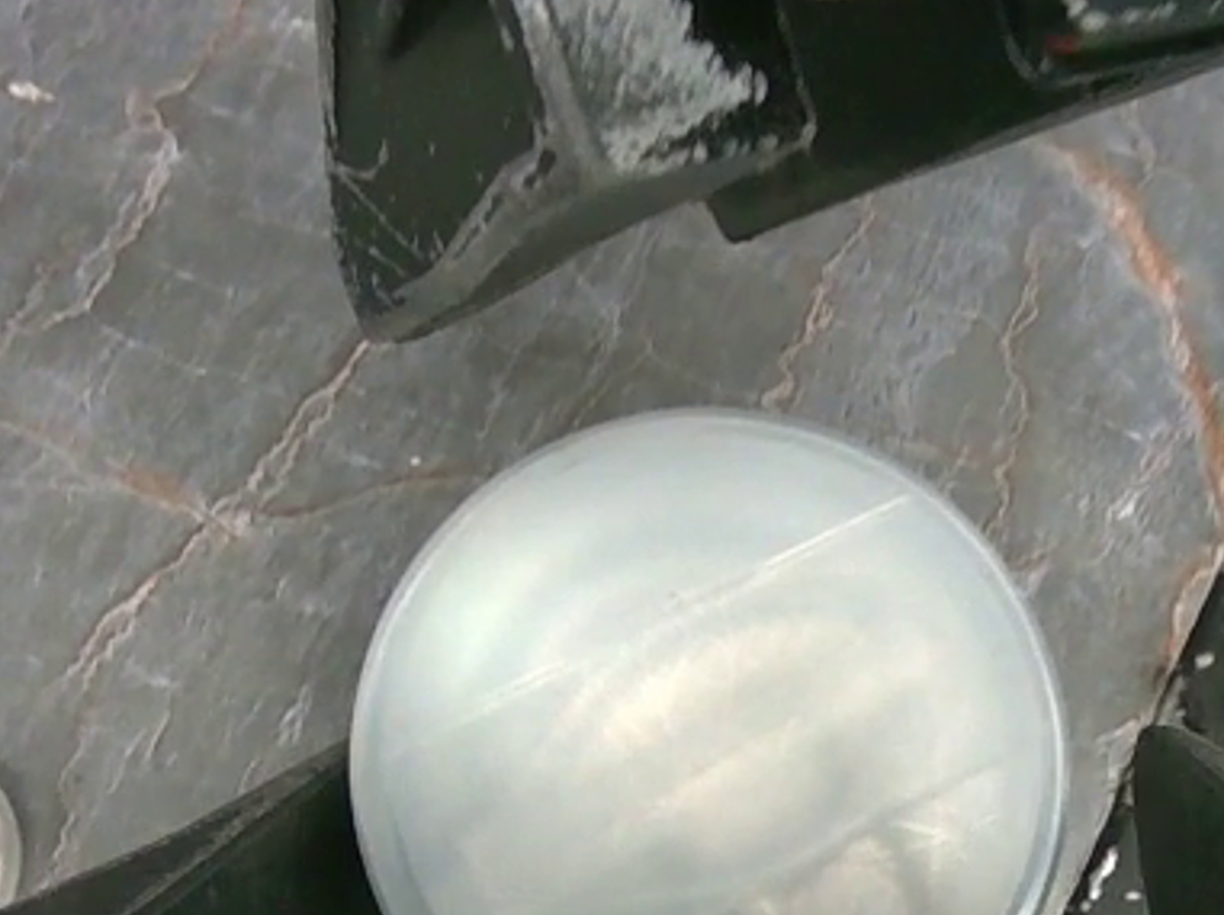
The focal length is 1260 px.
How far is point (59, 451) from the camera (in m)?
0.182
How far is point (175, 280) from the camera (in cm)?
19.2
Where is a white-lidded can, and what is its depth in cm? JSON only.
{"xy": [711, 762], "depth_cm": 11.6}
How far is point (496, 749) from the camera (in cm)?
11.3
